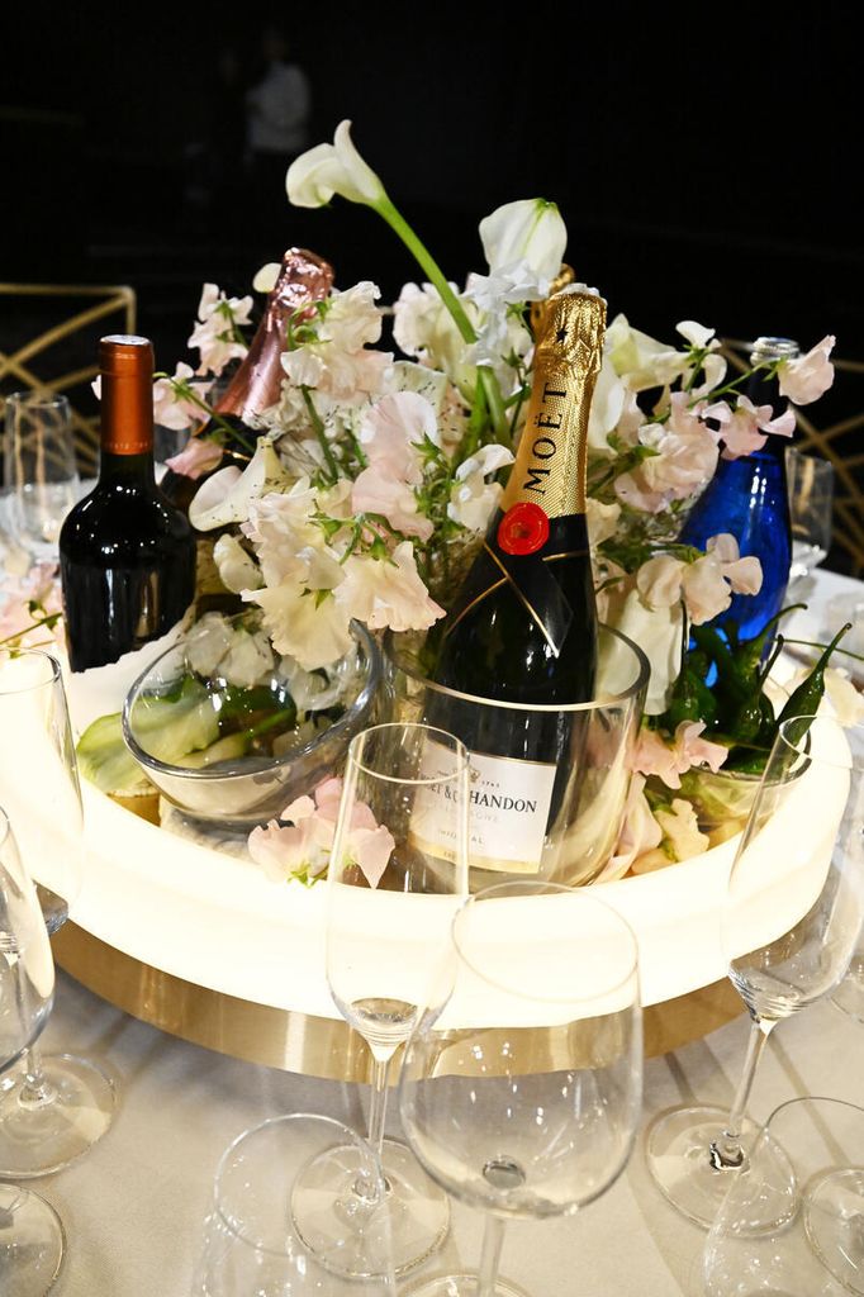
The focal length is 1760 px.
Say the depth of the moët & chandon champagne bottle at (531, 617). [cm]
Along the camera's viewing axis, the moët & chandon champagne bottle at (531, 617) is 92.3 centimetres out.
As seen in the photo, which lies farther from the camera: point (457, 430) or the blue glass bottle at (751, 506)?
Seen from the camera, of point (457, 430) and the blue glass bottle at (751, 506) the further one is the blue glass bottle at (751, 506).
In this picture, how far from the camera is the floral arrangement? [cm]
The scene depth at the floral arrangement is 83.0 centimetres.
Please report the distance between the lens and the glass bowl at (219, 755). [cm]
In camera coordinates, the glass bowl at (219, 755) has a depth of 90.1 centimetres.
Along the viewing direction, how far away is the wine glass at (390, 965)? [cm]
Along the camera's viewing axis, the wine glass at (390, 965) is 75.6 centimetres out.
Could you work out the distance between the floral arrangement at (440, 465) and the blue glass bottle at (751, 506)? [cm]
The distance of the floral arrangement at (440, 465) from the blue glass bottle at (751, 506) is about 37.7 centimetres.
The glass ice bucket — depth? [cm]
The estimated depth of the glass ice bucket from the camera is 83.8 centimetres.
